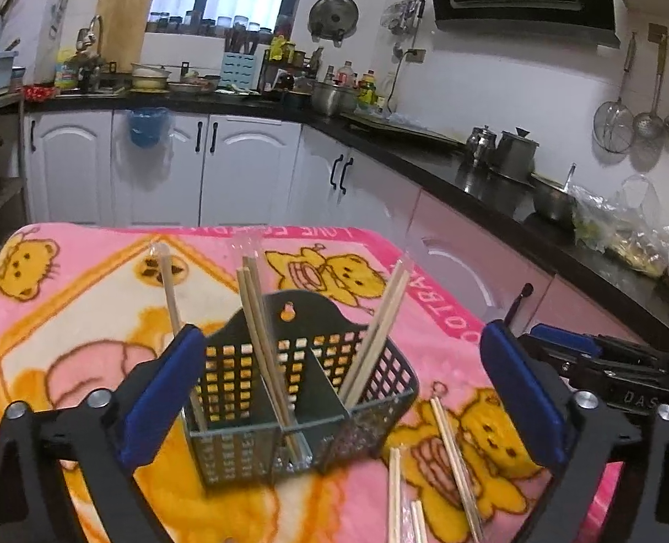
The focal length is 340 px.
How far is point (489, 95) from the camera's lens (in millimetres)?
1126

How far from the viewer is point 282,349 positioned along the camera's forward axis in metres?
0.27

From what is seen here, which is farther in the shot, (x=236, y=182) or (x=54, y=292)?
(x=236, y=182)

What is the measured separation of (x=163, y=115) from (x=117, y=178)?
1.130 feet

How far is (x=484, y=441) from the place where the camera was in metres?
0.33

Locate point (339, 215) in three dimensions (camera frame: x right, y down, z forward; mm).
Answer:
(16, -191, 1141)

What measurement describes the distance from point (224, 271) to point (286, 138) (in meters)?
1.02

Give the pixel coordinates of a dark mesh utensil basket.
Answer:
[300, 398]

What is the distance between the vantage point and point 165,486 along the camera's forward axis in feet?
0.73

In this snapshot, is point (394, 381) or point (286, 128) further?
point (286, 128)

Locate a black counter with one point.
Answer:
[504,184]

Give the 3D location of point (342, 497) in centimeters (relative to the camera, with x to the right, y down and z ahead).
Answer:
(0.7, 20.7, 25.9)

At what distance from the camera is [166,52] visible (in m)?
1.35

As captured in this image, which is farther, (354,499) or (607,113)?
(607,113)

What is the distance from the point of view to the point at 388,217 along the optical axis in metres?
0.89

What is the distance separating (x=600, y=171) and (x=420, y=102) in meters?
0.97

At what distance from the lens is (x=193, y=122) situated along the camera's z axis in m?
1.18

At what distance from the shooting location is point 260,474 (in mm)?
245

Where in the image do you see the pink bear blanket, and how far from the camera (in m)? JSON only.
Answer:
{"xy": [63, 327], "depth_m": 0.325}

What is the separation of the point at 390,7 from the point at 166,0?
132.2cm
